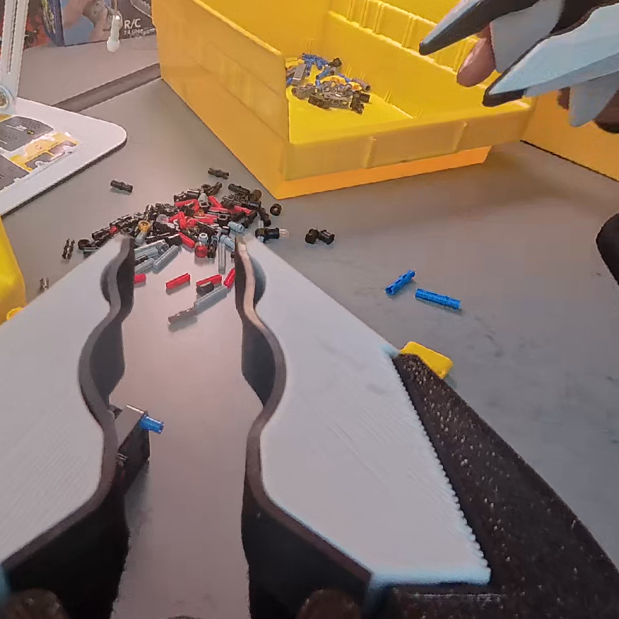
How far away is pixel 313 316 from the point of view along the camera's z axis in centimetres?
10.7

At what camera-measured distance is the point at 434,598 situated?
0.066 meters

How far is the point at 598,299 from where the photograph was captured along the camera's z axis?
36.9 centimetres

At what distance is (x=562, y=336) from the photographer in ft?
1.109

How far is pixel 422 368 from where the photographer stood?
9.9cm

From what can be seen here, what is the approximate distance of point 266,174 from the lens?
407 mm

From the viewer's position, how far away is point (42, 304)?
0.325 feet

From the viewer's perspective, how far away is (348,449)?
0.082m

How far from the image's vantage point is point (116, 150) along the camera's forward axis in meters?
0.437
